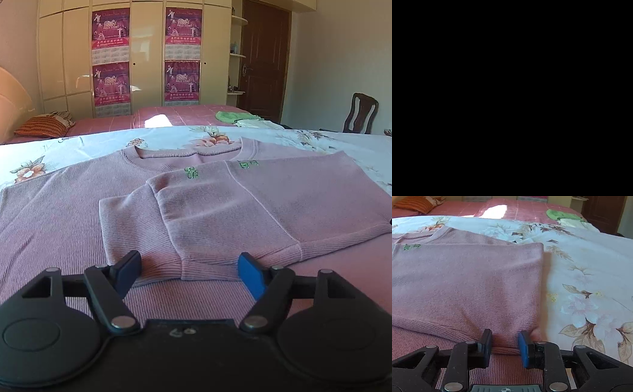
Q: What is the depth value of pixel [606, 205]? I need it in centimetres. Answer in JSON.
A: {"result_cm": 255}
Q: depth of the sweater located at [449, 284]
I need it in centimetres. Answer in JSON.
A: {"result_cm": 21}
Q: What is the depth value of pixel [401, 276]? I need it in centimetres. Answer in JSON.
A: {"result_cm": 21}
